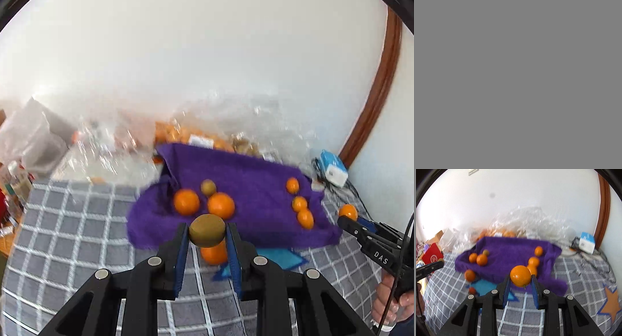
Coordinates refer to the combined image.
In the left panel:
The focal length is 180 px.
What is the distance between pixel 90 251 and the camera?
179 millimetres

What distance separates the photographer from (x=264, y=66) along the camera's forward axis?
42.0 cm

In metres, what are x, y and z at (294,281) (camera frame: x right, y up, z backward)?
(0.040, -0.051, -0.060)

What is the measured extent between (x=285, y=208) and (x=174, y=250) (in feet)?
1.006

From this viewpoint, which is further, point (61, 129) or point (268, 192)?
point (61, 129)

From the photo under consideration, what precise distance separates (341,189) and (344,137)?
0.267m

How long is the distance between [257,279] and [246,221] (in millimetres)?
227

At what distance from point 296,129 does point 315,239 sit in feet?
1.073

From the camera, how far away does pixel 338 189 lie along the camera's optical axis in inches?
18.59

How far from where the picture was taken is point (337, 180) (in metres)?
0.478

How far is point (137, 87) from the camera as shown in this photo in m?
0.412

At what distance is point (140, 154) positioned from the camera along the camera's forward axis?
0.322 m

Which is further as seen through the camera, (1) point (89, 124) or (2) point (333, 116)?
(2) point (333, 116)

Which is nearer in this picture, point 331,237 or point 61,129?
point 331,237

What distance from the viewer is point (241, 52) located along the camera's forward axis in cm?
39.3

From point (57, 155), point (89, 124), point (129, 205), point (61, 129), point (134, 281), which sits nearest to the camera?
point (134, 281)

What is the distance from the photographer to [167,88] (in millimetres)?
429

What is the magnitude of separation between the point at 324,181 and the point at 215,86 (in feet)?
1.450

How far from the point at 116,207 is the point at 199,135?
0.263 m

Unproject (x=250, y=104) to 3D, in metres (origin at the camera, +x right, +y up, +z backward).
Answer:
(0.121, 0.181, -0.462)

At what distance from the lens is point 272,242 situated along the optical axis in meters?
0.246

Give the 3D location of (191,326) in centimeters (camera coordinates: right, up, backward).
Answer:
(-1.7, -17.7, -13.8)

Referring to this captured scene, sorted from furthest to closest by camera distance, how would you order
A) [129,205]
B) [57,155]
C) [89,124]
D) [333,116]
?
[333,116]
[57,155]
[89,124]
[129,205]
